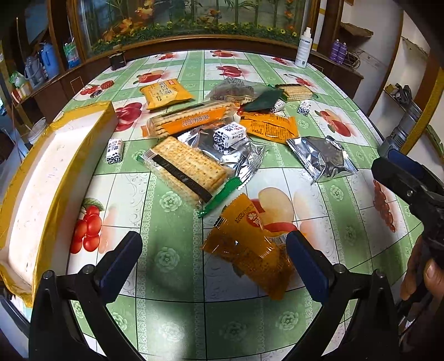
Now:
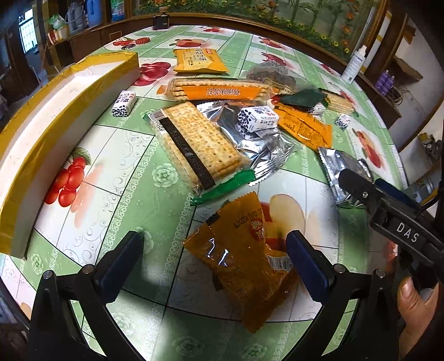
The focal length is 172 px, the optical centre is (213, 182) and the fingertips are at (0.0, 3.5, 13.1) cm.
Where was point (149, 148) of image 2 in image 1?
[150, 183]
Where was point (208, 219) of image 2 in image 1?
[215, 223]
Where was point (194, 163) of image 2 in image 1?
[192, 185]
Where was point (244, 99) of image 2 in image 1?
[214, 120]
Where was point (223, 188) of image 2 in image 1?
[219, 198]
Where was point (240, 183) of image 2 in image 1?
[231, 190]
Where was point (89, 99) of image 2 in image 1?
[84, 154]
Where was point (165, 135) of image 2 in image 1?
[161, 170]
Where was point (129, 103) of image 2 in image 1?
[119, 149]
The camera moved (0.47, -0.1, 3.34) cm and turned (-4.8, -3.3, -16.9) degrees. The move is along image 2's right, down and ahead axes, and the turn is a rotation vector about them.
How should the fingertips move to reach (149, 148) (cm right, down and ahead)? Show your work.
Same point in image 1: (150, 183)
Lens distortion: small
Without the rotation = (150, 183) rotated by (4.8, 3.3, 16.9) degrees = (165, 152)
Parallax in x = 165 - 149 = 16 px
Pixels from centre = 165 - 213 = -48 px
Depth = (focal length · move right - pixels from centre · move ahead) / parallax = (172 · 0.47 - (-48) · 3.34) / 16 = (80.84 - (-160.32)) / 16 = 241.16 / 16 = 15.1 cm
Right of the camera ≈ -6.0 cm
Down from the camera ≈ -3.2 cm
From the fingertips = (right, down, depth) - fingertips = (-6.0, -3.2, 15.1) - (0.0, 3.5, 13.1) = (-6.0, -6.7, 2.0) cm
Between the fingers? no
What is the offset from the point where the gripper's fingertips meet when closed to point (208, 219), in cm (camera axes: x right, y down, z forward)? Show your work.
Same point in image 1: (215, 223)
Lens distortion: small
Without the rotation = (215, 223) rotated by (4.8, 3.3, 16.9) degrees = (215, 209)
Parallax in y = 209 - 219 = -10 px
Pixels from centre = 209 - 182 = 27 px
Depth = (focal length · move down - pixels from centre · move ahead) / parallax = (172 · (-0.1) - 27 · 3.34) / (-10) = (-17.2 - 90.18) / (-10) = -107.38 / (-10) = 10.7 cm
Right of the camera = (x - centre x) · depth / focal length = (208 - 213) · 10.7 / 172 = -0.3 cm
Down from the camera = (y - centre y) · depth / focal length = (219 - 182) · 10.7 / 172 = 2.3 cm
From the fingertips = (right, down, depth) - fingertips = (-0.3, 2.3, 10.7) - (0.0, 3.5, 13.1) = (-0.3, -1.2, -2.4) cm
Between the fingers? maybe
